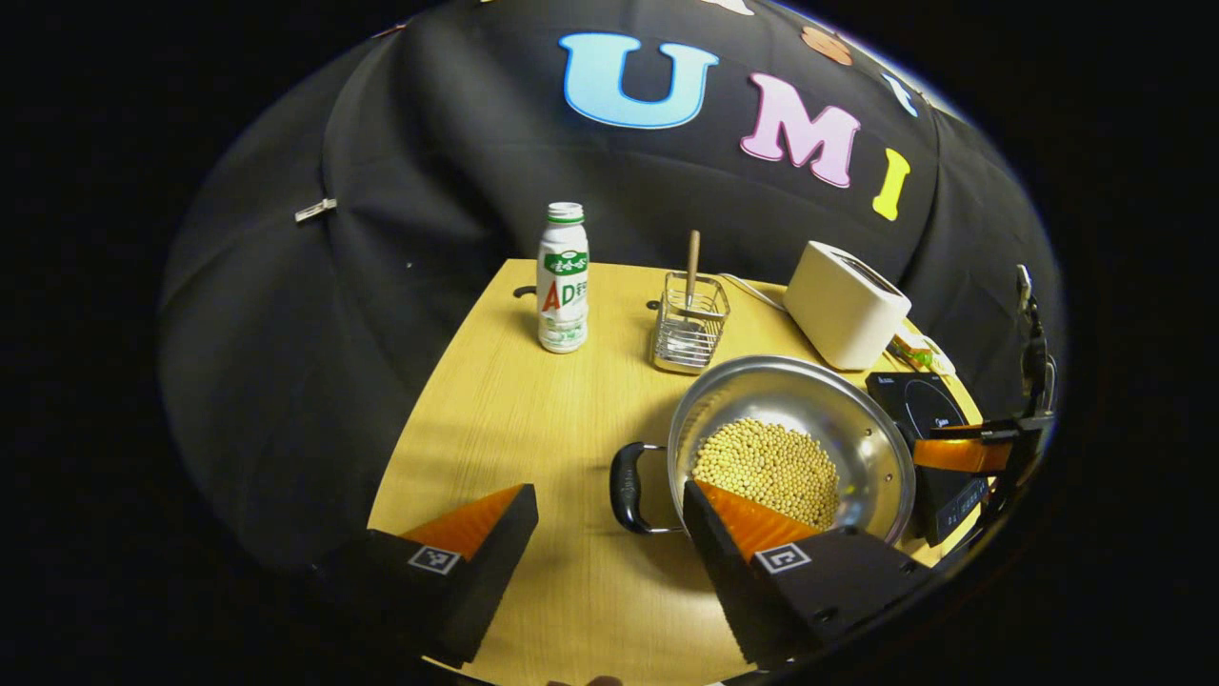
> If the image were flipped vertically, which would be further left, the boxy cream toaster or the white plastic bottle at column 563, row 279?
the white plastic bottle
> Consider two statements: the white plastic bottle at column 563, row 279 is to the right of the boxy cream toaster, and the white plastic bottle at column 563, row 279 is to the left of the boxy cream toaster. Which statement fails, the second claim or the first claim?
the first claim
